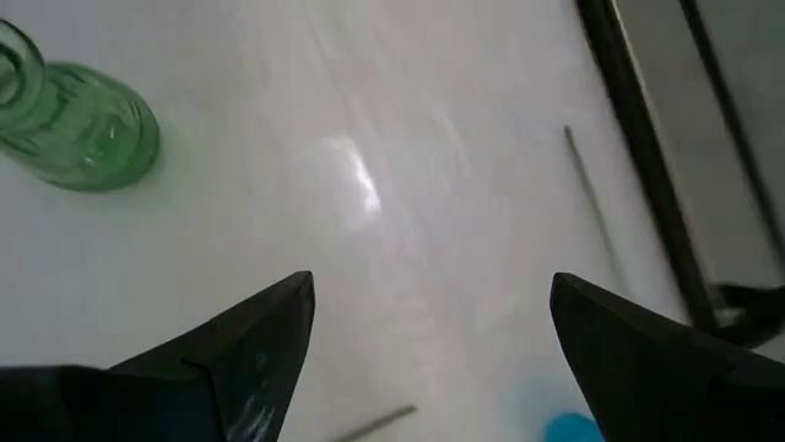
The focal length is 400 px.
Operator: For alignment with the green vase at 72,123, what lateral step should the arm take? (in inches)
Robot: The side-to-side move that centers the gripper on the green vase at 72,123 is 6.9 in left.
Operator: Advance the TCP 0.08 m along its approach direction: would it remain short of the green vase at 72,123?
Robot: Yes
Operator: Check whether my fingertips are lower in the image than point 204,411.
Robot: No.
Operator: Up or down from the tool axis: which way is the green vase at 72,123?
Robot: To aim directly at the green vase at 72,123, the end effector must shift, in its own frame, up.
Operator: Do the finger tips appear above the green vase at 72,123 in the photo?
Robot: No.
